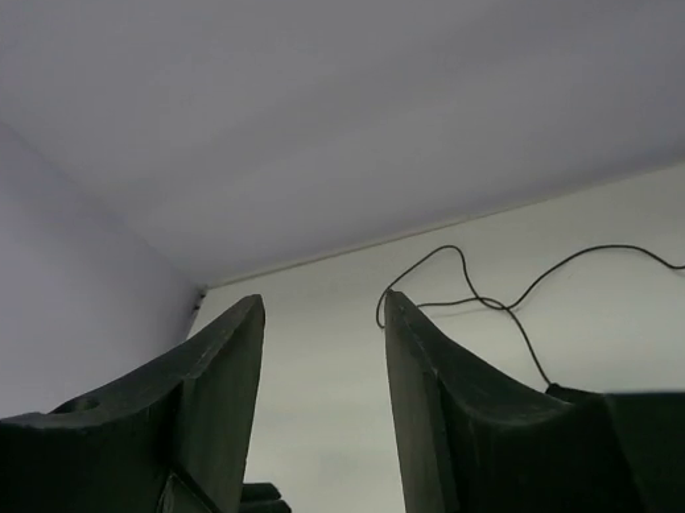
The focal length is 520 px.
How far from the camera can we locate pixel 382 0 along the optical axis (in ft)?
1.926

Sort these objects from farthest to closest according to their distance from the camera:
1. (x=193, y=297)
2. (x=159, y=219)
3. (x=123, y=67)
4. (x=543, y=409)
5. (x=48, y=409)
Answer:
(x=193, y=297), (x=159, y=219), (x=48, y=409), (x=123, y=67), (x=543, y=409)

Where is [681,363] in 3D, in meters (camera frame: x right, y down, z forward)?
(0.330, 0.104, 0.507)

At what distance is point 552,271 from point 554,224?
0.267 feet

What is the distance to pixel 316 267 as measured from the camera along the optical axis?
0.943m

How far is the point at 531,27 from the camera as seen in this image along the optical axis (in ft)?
1.880

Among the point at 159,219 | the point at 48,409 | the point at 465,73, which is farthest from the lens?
the point at 159,219

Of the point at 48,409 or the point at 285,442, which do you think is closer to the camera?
the point at 285,442

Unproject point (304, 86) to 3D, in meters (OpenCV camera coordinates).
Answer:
(-0.052, -0.232, 0.703)

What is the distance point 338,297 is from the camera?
2.804 ft

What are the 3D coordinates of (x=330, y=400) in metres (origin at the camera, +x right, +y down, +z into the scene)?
(-0.016, 0.196, 0.721)

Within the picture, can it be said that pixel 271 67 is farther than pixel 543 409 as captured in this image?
Yes

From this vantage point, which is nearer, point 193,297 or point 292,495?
point 292,495

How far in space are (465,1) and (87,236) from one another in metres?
0.760

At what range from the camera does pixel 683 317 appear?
1.757 feet

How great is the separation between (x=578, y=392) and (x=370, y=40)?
46.2cm

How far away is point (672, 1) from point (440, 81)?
0.837 feet

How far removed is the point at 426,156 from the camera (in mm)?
753

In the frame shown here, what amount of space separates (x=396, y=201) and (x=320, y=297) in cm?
20.5

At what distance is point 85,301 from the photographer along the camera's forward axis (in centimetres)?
92.9

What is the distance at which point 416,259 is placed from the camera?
813 mm

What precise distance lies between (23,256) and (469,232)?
0.724 m

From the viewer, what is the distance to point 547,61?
0.601 metres
